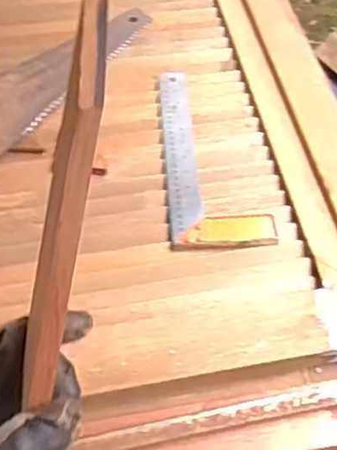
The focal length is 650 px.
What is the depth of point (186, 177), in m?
0.83
